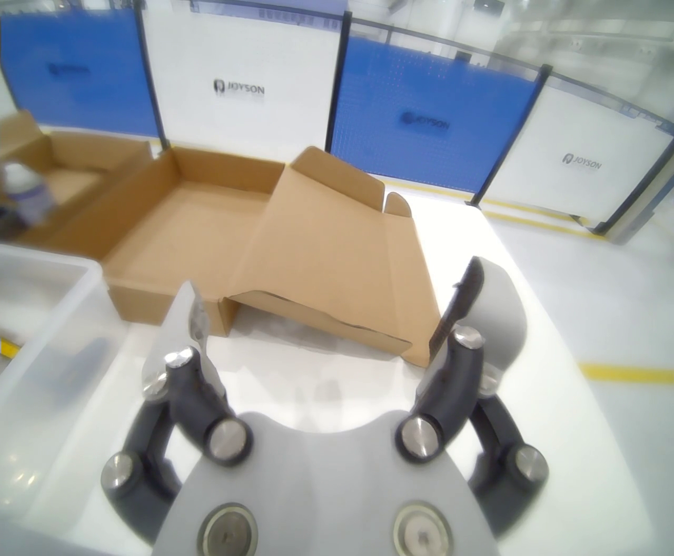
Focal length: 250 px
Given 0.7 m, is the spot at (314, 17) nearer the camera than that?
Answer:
Nope
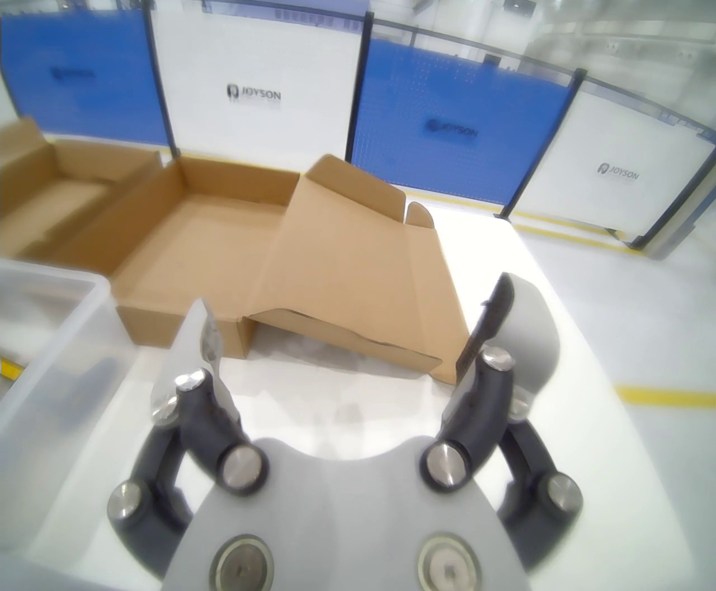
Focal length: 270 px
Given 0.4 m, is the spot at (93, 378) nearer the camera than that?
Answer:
Yep
